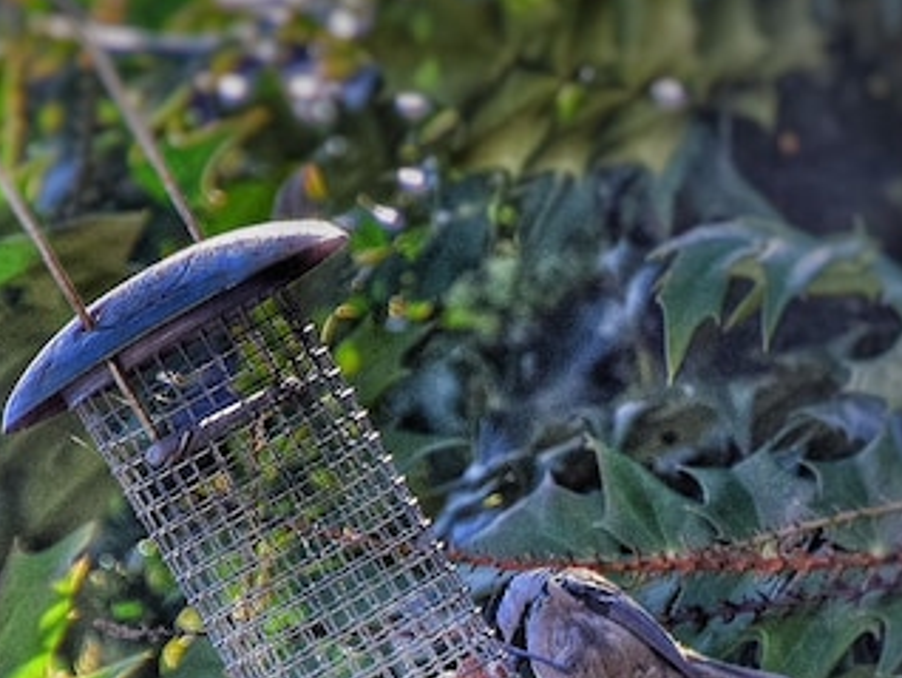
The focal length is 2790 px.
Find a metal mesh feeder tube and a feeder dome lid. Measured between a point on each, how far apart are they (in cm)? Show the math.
Metal mesh feeder tube: pixel (353, 631), depth ≈ 87.0 cm
Feeder dome lid: pixel (168, 304), depth ≈ 79.4 cm
Offset in the image plane ≈ 10.7 cm
Depth offset = 87.0 − 79.4 = 7.6 cm
Total distance = √(offset in the image plane² + depth offset²) = √(10.7² + 7.6²) = 13.1 cm
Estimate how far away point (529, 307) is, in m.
0.877
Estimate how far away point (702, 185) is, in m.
0.836
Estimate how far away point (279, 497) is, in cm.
87.5
